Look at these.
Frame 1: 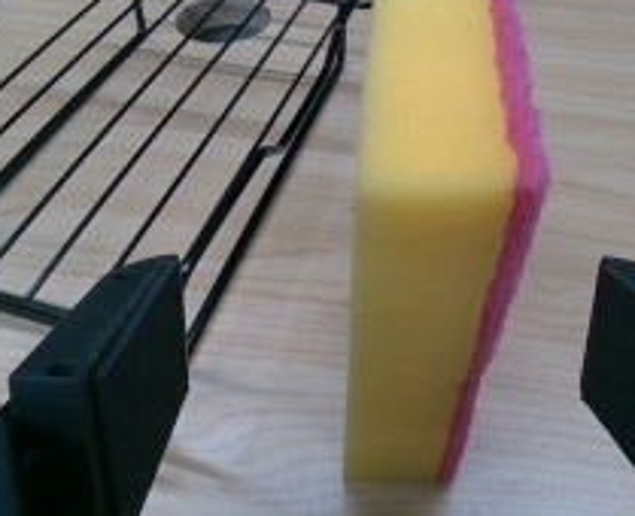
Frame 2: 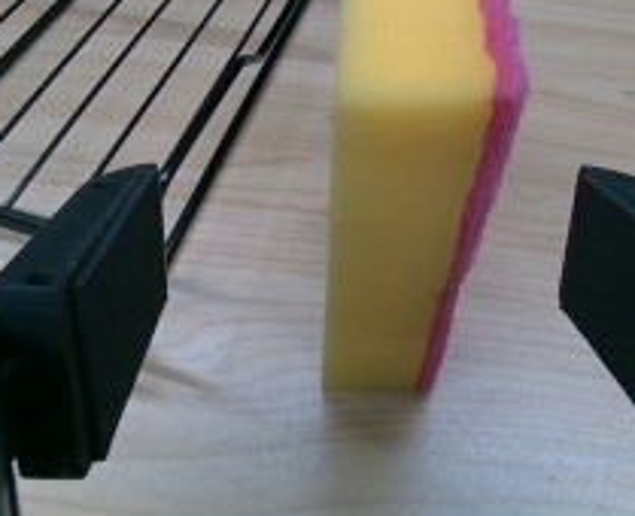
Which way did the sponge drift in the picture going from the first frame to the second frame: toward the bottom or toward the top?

toward the top

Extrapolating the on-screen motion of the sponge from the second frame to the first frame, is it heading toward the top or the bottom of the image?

the bottom

